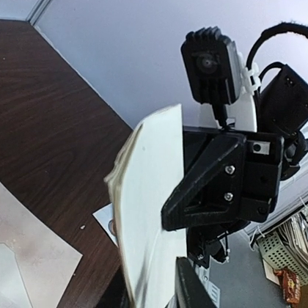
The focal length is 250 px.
Q: Compute the left/right, up/down and forward/back components of the move to the letter at 147,198, in the hand frame. Answer in metres.
A: left: 0.004, then up: 0.024, then forward: 0.018
